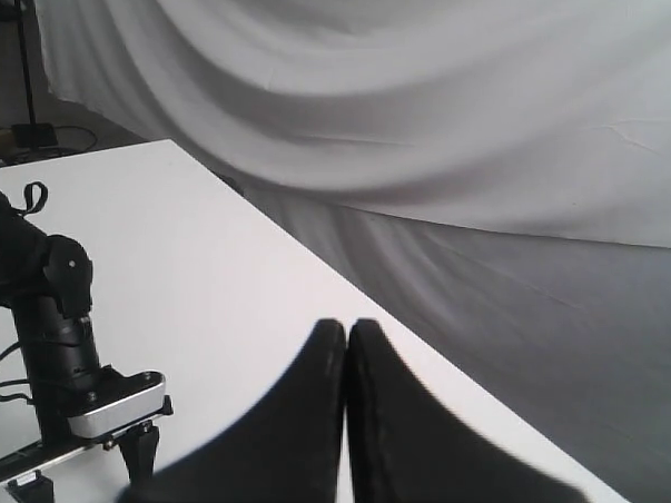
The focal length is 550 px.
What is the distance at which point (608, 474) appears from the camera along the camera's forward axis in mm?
1278

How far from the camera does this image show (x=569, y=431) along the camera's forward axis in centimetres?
131.2

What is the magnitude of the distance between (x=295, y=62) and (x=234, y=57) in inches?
9.18

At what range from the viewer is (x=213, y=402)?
65.2cm

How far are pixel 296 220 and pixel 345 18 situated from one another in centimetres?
63.0

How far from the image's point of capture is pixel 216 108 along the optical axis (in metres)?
1.750

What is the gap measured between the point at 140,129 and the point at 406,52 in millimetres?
1191

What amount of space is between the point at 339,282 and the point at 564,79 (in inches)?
22.98

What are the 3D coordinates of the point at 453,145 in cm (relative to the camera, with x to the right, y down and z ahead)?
(26.7, -24.1, 123.5)

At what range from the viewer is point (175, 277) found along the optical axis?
32.47 inches

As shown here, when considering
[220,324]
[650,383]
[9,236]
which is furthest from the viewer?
[650,383]

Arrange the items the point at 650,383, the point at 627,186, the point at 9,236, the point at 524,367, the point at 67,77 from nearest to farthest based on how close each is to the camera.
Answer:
the point at 9,236, the point at 627,186, the point at 650,383, the point at 524,367, the point at 67,77

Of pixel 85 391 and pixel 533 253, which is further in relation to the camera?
pixel 533 253

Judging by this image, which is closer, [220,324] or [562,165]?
[220,324]

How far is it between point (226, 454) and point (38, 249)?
1.545ft

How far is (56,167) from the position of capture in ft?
3.334

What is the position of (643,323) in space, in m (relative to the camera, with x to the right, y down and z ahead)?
(0.615, 0.143, 1.106)

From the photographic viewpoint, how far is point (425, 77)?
3.999ft

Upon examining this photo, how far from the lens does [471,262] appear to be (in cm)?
132.9

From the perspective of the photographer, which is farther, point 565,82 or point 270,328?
point 565,82

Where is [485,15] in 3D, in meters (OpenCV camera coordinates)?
(0.299, -0.472, 1.084)

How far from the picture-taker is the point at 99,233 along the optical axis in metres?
0.880

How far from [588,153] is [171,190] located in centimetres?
79.2
